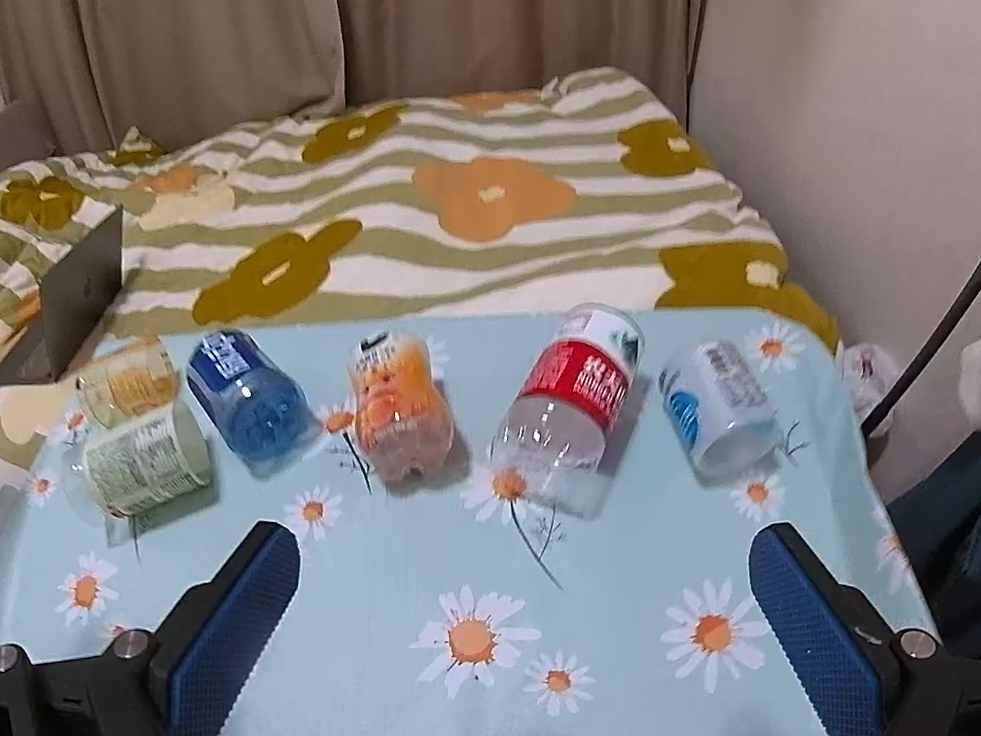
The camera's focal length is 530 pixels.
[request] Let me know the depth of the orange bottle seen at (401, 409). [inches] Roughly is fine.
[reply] 12 inches from the camera.
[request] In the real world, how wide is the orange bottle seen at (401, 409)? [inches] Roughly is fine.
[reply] I'd estimate 2 inches.
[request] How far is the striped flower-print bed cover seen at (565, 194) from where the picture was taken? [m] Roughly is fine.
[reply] It's about 0.91 metres away.
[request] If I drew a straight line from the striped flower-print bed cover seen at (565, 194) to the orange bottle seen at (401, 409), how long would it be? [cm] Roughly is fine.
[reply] Just about 71 centimetres.
